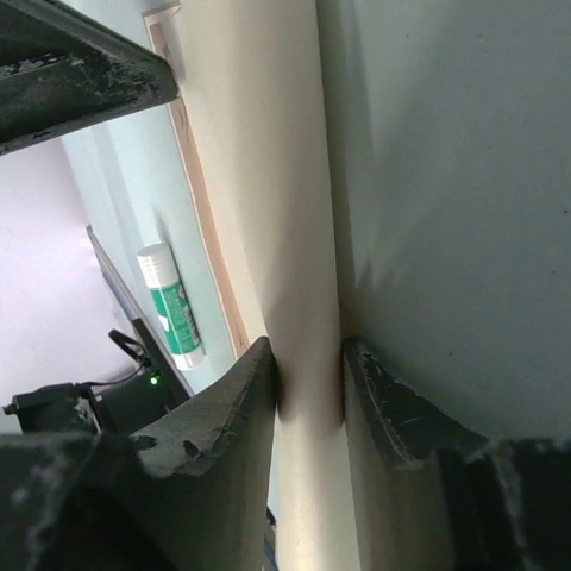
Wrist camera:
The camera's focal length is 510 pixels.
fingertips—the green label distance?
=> Roughly 18.1 centimetres
